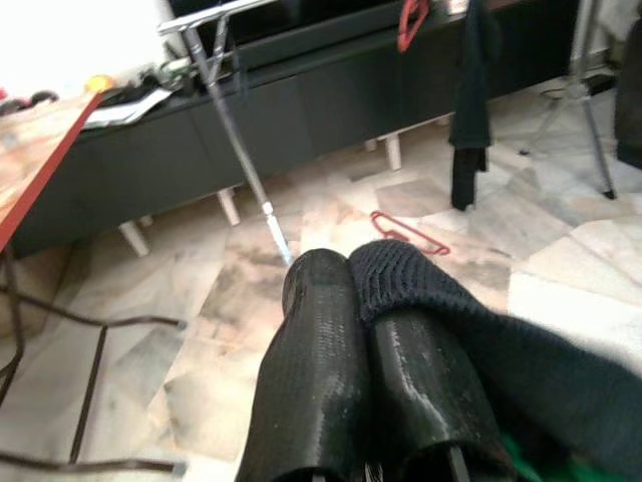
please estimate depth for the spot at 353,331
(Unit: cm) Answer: 6.3 centimetres
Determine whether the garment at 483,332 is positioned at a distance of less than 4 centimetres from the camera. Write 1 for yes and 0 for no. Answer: 0
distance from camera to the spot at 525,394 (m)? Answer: 0.077 metres
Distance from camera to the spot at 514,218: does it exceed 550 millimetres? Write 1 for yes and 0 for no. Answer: 1
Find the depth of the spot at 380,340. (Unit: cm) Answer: 6.2 centimetres
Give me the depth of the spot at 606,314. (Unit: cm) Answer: 98.8 centimetres
